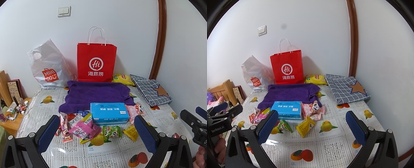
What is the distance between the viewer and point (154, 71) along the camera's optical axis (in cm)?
75.8

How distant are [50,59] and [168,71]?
0.85m

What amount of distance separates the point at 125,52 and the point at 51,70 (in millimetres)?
542

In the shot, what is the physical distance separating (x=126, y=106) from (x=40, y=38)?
0.70 metres

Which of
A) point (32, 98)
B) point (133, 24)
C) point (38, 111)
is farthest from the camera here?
point (133, 24)

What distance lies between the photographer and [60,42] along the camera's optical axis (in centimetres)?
51.4

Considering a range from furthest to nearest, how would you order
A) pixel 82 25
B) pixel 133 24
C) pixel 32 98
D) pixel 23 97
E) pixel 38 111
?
pixel 23 97 > pixel 133 24 > pixel 82 25 > pixel 32 98 > pixel 38 111

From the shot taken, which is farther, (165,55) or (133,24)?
(165,55)

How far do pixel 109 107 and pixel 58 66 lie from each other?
341 millimetres

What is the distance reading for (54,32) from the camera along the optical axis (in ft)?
1.53

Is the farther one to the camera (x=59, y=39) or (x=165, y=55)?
(x=165, y=55)

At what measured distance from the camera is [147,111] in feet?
1.42

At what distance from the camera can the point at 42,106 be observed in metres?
0.37

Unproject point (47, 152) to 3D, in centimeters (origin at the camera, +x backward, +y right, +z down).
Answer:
(-18.9, -18.7, 23.2)

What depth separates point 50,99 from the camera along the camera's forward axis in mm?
428

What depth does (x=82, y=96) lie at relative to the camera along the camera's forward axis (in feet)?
1.58

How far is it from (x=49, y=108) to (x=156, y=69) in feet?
2.95

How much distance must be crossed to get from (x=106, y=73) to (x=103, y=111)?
289mm

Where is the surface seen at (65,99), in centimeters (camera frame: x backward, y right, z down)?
(-42.4, -19.3, 7.6)

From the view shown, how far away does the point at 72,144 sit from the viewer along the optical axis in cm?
24.2

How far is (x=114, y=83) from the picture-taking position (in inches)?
23.17

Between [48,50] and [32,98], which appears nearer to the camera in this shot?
[48,50]

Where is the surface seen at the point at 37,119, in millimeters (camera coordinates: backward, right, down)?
(-300, -298, 156)
